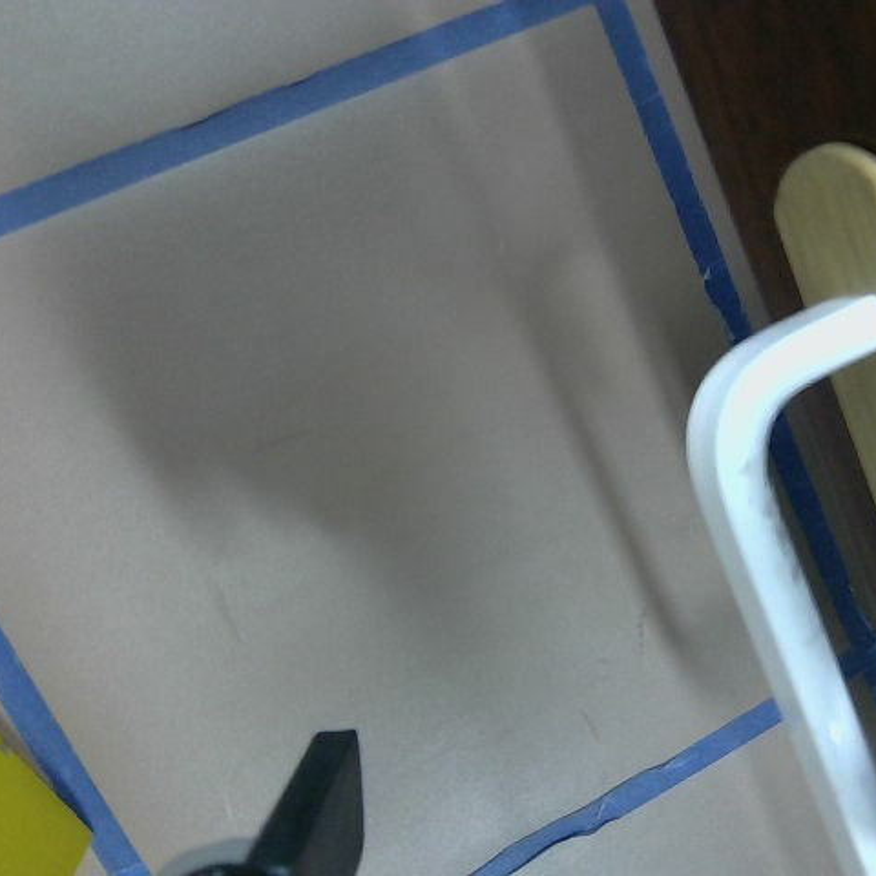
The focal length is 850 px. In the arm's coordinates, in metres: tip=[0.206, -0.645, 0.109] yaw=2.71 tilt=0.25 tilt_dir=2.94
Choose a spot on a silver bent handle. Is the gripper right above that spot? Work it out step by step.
Silver bent handle: pixel (782, 360)
Going straight down, the gripper lands at: (507, 604)
Offset right in the image ~ 0.020 m
Offset up in the image ~ 0.072 m
Image right, in the arm's axes = (cos(yaw), sin(yaw)) = (cos(2.71), sin(2.71)) = (-0.908, 0.418)
Image up, in the arm's axes = (-sin(yaw), cos(yaw)) = (-0.418, -0.908)
Move = offset right * image right + offset up * image up = 0.020 * (-0.908, 0.418) + 0.072 * (-0.418, -0.908) = (-0.048, -0.057) m
New position = tip + move = (0.206, -0.645) + (-0.048, -0.057) = (0.158, -0.702) m
Length of the move = sqrt((-0.048)**2 + (-0.057)**2) = 0.075 m
Lined up (within 0.02 m)? 0.075 >= 0.02, so no
